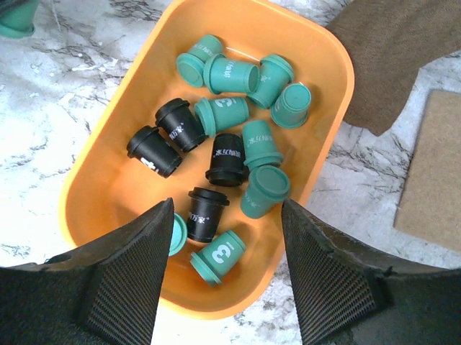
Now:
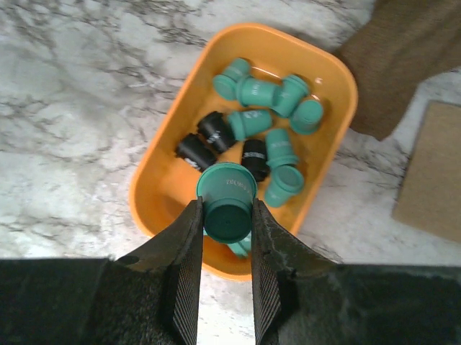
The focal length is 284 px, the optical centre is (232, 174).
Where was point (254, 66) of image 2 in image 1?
[228, 46]
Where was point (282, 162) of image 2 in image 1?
[263, 162]
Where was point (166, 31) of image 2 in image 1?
[120, 4]
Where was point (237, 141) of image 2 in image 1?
[206, 137]
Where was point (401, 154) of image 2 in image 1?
[401, 151]
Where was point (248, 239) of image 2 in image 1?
[222, 259]
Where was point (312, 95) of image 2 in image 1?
[297, 81]
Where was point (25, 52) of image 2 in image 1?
out of view
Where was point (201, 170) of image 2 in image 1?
[160, 173]
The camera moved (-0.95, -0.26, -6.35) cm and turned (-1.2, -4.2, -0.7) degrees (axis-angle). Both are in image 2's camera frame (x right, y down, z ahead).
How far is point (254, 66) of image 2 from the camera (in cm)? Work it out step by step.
In image 1: (228, 46)
Lens distortion: small
Without the rotation = (228, 46) rotated by (1.2, 4.2, 0.7) degrees = (251, 39)
Parallax in y = 39 − 66 = -27 px
Pixels from centre = 39 − 174 = -135 px
Depth = (focal length × move down − pixels from centre × move ahead) / parallax = (284 × (-0.26) − (-135) × (-6.35)) / (-27) = (-73.84 − 857.25) / (-27) = -931.09 / (-27) = 34.5 cm
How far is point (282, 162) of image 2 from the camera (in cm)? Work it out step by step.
In image 1: (263, 162)
Lens distortion: small
Without the rotation = (263, 162) rotated by (1.2, 4.2, 0.7) degrees = (285, 156)
Parallax in y = 156 − 162 = -6 px, too small to triangulate
Estimated depth ≈ 30.1 cm
